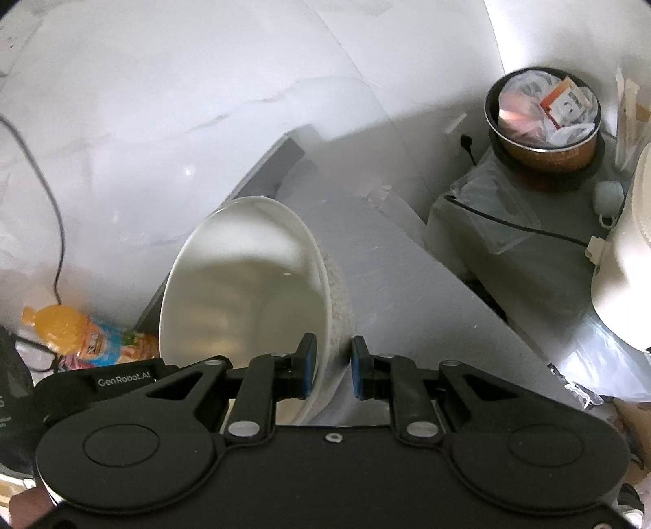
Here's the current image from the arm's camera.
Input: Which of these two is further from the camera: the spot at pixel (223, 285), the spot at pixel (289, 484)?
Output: The spot at pixel (223, 285)
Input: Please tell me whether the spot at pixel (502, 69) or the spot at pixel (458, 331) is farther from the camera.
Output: The spot at pixel (502, 69)
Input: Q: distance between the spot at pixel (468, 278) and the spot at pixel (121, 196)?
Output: About 712 millimeters
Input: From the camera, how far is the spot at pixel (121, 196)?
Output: About 351 millimeters
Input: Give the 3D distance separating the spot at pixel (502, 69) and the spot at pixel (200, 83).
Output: About 708 millimeters
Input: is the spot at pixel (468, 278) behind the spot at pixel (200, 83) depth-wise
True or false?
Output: True
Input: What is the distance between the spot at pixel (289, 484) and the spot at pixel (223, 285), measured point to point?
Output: About 173 millimeters
